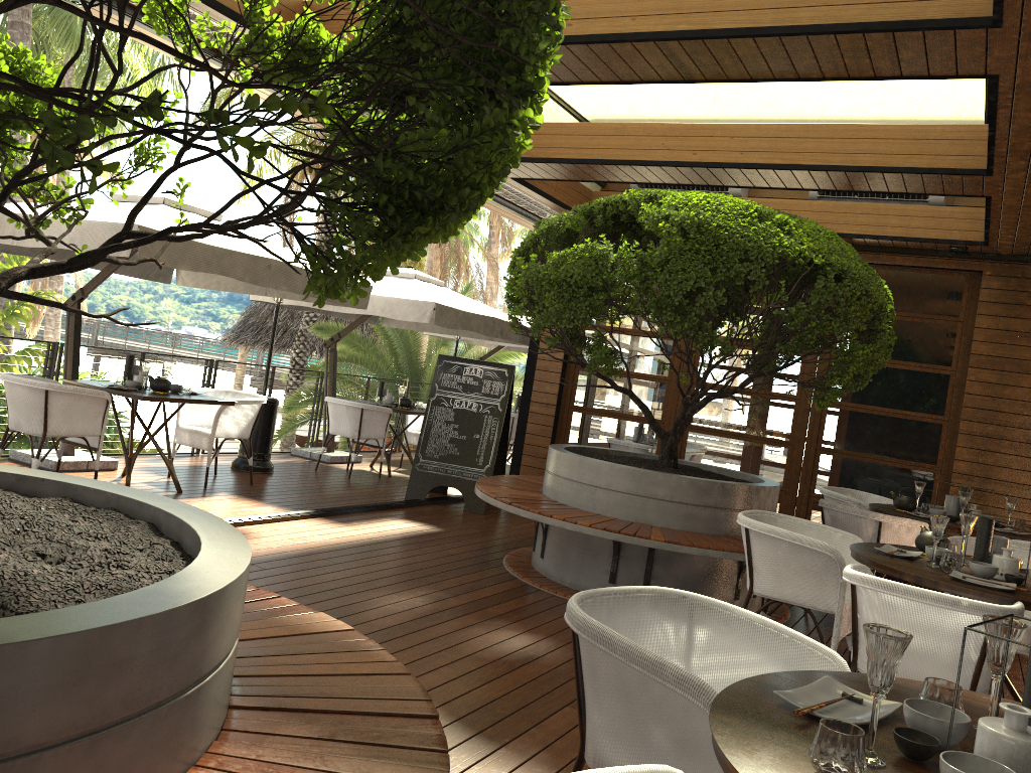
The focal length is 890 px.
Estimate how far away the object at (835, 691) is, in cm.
178.6
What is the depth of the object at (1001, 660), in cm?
180.2
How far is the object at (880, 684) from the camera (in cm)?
155.2
